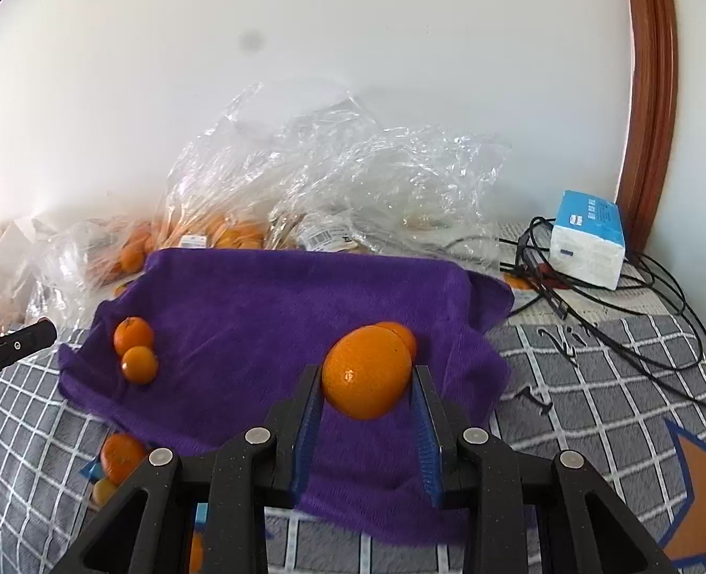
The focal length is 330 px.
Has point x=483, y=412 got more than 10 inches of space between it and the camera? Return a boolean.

false

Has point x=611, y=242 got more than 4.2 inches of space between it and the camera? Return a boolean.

true

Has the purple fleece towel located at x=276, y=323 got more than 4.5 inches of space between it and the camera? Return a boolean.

true

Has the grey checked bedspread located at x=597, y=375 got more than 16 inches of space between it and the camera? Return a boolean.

false

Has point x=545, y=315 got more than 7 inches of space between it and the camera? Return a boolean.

true

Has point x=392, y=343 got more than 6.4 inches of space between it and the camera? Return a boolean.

false

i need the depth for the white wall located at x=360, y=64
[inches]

12.9

